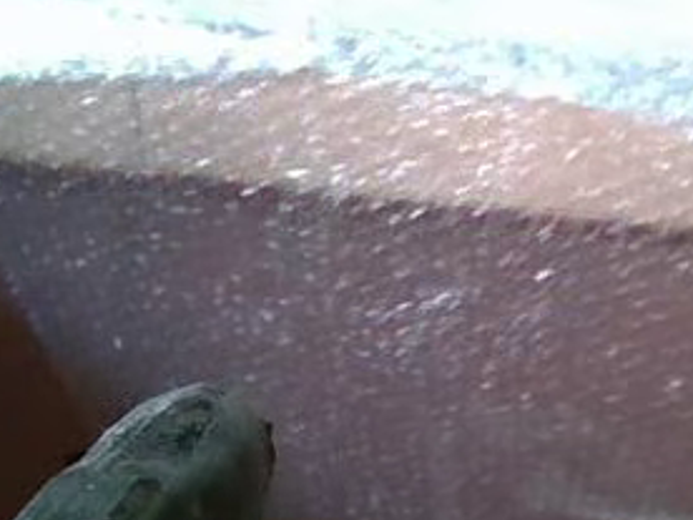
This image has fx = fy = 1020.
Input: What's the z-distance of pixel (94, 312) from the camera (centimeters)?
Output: Its depth is about 59.9 cm.
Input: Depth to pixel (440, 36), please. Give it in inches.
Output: The camera is 17.3 in from pixel (440, 36).
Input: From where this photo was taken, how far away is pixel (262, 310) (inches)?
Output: Approximately 21.4 in.
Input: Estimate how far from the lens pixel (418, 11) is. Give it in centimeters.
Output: That's 45.4 cm.
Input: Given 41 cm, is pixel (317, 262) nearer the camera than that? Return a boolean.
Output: False
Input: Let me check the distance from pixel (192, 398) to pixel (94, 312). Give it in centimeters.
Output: It's about 52.2 cm.
